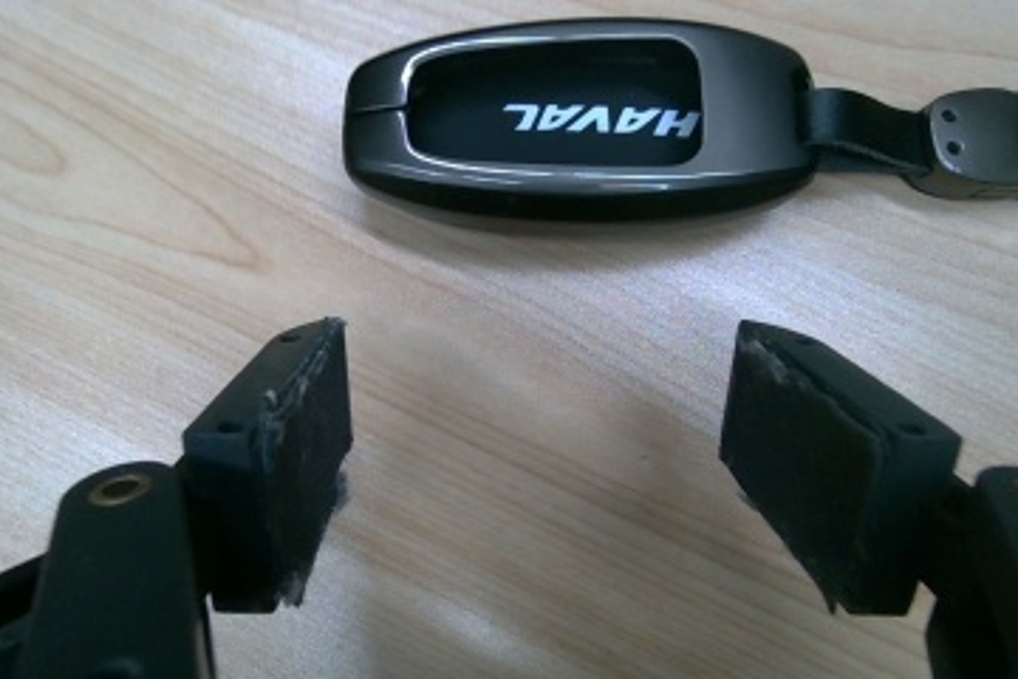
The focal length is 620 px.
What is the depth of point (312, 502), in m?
0.080
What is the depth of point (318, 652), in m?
0.111
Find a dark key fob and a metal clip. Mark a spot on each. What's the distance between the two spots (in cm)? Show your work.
Dark key fob: pixel (592, 120), depth ≈ 11.4 cm
Metal clip: pixel (976, 120), depth ≈ 11.7 cm
Gap in the image plane ≈ 7.4 cm
Depth gap = 11.7 - 11.4 = 0.3 cm
Total distance = √(gap in the image plane² + depth gap²) = √(7.4² + 0.3²) = 7.4 cm
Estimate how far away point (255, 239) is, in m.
0.125
